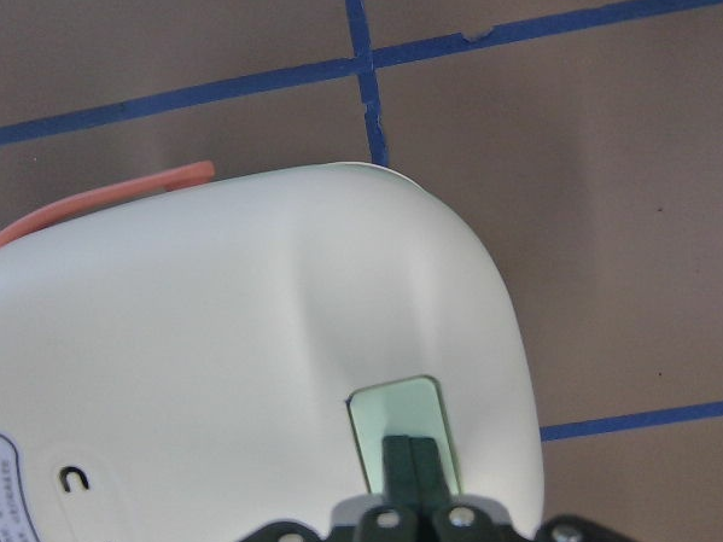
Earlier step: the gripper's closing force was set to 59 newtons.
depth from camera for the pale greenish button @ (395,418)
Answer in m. 0.151
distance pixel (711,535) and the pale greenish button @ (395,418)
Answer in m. 0.330
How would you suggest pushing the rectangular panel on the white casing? Press gently with closed fingertips
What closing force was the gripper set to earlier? The gripper's closing force was set to 59 newtons.
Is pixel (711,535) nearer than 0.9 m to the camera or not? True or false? true
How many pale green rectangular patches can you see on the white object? Just one
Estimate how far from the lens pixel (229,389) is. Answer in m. 0.153
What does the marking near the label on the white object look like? It is a small dark curved mark, shaped like a letter U or C.
